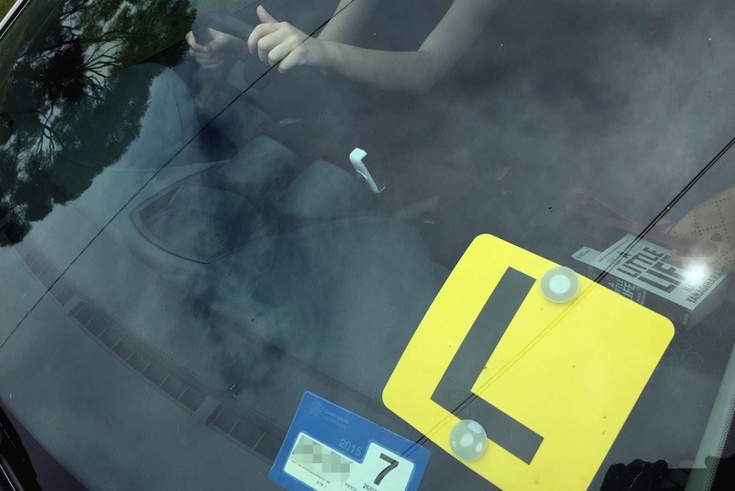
<question>Let me know the length of the book cover. Measure in m. No need to be exact. Tell me briefly.</question>
<answer>Maybe 0.19m.</answer>
<question>Find the distance between the book cover and the camera. Measure in m. No need to be exact. Tell me briefly.</question>
<answer>The book cover sits about 0.87m away.</answer>
